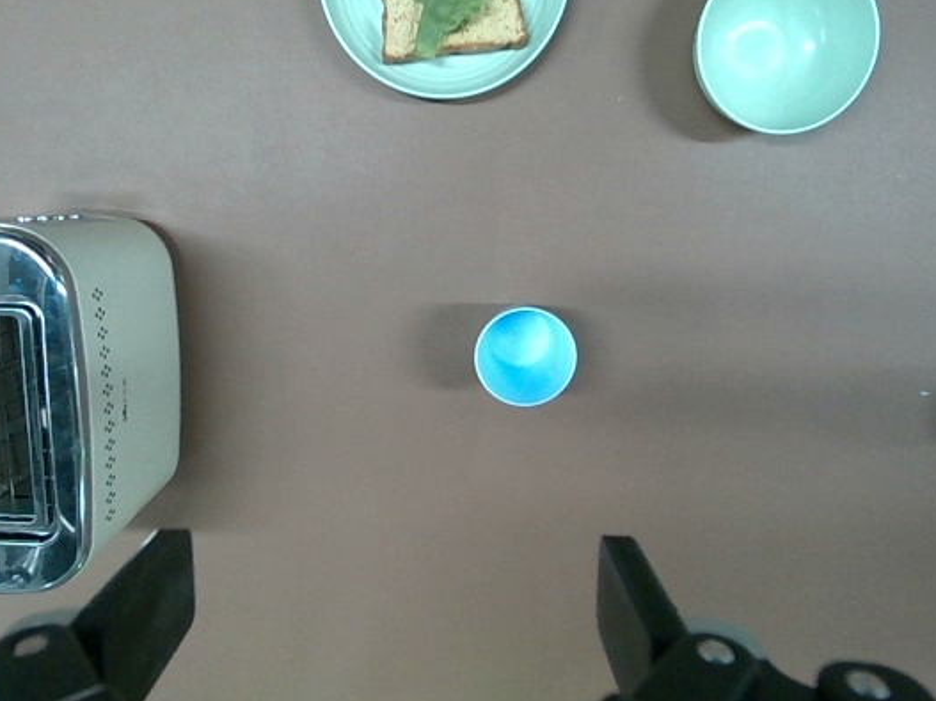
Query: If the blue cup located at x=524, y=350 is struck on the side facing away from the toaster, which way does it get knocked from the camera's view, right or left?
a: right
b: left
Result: b
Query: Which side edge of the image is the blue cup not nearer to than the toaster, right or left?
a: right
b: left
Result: b
